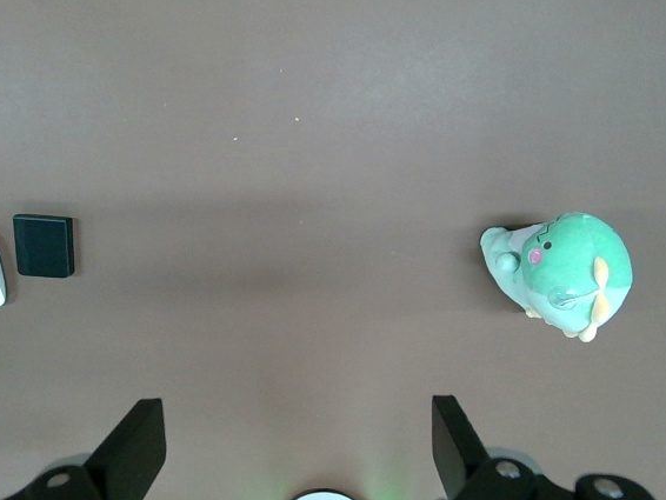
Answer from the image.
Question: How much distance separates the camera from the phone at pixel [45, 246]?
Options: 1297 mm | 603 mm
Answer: 603 mm

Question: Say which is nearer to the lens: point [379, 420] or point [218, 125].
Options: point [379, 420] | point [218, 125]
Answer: point [218, 125]

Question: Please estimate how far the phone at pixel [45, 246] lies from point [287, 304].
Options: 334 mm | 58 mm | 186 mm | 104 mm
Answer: 334 mm

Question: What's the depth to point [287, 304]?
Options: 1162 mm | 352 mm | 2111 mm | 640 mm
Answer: 640 mm

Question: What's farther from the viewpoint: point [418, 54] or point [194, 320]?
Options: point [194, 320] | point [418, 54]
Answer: point [194, 320]

